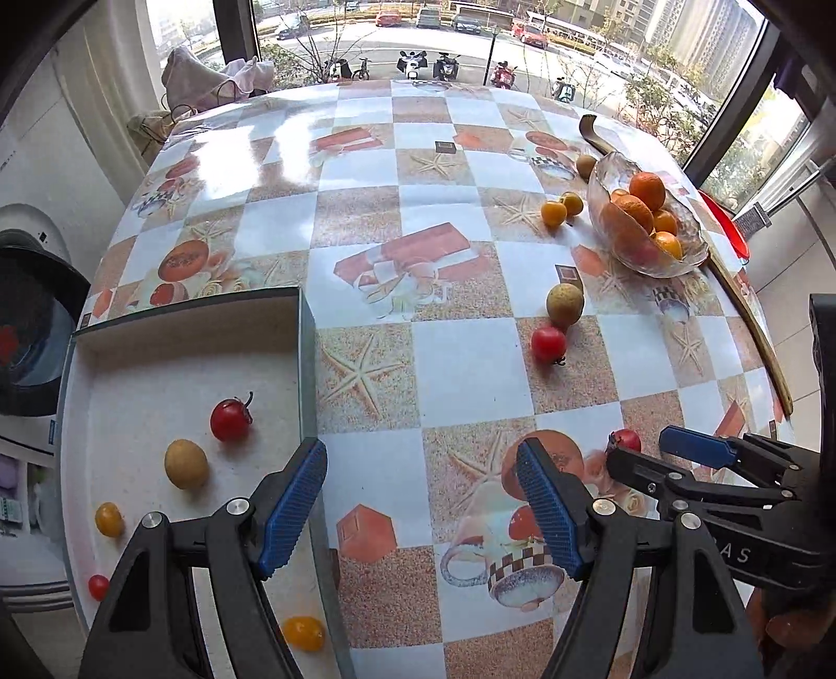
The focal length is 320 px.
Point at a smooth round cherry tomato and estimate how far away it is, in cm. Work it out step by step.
Position in the image: (547, 340)
Edges: (548, 363), (549, 326)
Apparent size = √((549 - 548)² + (363 - 326)²) = 37 px
True size ≈ 2.2 cm
Distance = focal length × true size / apparent size = 320 × 2.2 / 37 = 19.0 cm
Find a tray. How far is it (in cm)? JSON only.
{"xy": [143, 383], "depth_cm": 16.1}
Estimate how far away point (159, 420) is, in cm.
15.4
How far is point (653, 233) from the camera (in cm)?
21.3
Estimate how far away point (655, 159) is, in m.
0.323
